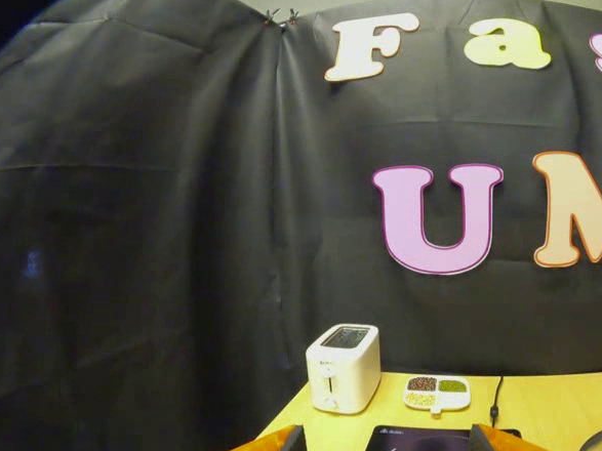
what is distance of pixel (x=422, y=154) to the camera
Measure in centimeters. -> 75.1 centimeters
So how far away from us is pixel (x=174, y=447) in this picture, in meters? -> 0.554 meters
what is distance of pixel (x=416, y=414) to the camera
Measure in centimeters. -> 54.2 centimeters
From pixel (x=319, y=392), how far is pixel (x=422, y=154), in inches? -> 26.1 inches
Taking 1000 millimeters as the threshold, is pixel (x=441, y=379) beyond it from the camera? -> nope
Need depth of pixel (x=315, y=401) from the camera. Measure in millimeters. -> 597 millimeters
